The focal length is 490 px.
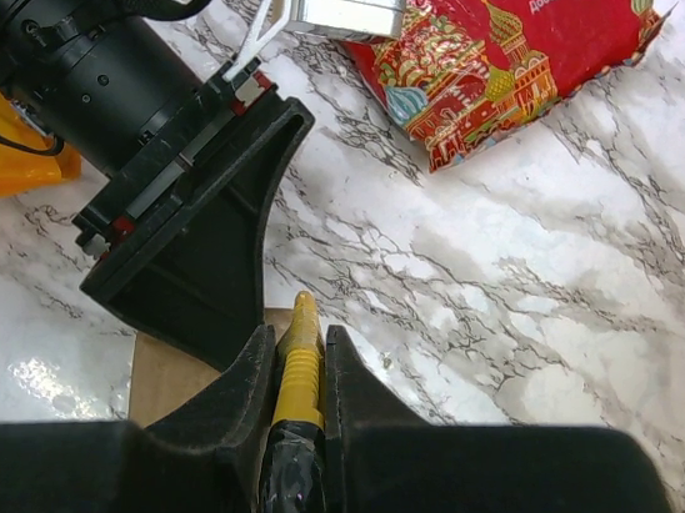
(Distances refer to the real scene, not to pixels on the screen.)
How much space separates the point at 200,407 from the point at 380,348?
225 millimetres

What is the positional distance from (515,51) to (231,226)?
221mm

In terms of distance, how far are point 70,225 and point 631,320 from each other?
368mm

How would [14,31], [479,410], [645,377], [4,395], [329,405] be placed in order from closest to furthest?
[329,405] < [14,31] < [4,395] < [479,410] < [645,377]

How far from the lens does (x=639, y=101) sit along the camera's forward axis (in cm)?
37.5

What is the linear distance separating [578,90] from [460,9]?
9.8cm

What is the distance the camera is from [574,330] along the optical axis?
330mm

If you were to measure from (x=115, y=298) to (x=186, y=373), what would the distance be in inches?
2.30

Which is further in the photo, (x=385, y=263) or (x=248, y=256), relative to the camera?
(x=385, y=263)

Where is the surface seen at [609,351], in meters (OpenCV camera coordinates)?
(0.179, 0.064, 0.332)

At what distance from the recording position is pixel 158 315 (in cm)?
18.7

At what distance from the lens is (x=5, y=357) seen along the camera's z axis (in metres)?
0.26

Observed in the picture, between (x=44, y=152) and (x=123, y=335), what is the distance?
10.7 centimetres

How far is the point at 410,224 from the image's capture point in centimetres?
32.2

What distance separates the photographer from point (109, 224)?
17.7 centimetres

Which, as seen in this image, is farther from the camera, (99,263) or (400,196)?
(400,196)

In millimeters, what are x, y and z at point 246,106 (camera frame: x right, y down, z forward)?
(-35, -55, 181)

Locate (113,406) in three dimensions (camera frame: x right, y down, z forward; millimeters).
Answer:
(-130, 85, 269)

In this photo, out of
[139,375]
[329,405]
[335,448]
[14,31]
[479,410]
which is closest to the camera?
[335,448]

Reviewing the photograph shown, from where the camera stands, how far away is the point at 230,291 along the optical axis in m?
0.20

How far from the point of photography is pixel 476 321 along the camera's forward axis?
0.32 meters

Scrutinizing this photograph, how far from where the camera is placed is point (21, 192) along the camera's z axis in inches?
11.07

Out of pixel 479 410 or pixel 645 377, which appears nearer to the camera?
pixel 479 410
